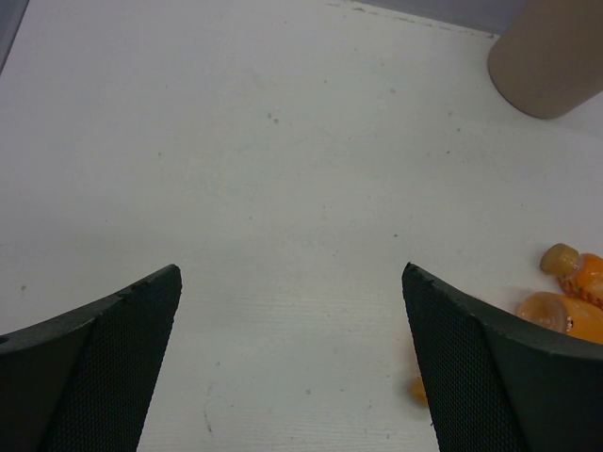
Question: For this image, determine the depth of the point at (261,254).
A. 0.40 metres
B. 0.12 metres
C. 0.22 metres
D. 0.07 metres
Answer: A

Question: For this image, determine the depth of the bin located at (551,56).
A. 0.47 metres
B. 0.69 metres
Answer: A

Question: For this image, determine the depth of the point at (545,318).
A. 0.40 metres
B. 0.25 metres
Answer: A

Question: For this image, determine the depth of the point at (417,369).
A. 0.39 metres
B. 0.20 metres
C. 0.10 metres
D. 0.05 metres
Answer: A

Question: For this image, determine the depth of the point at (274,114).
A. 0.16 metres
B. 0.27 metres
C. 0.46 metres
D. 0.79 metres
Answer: C

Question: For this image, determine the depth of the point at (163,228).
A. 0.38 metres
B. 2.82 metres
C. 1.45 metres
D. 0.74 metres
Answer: A

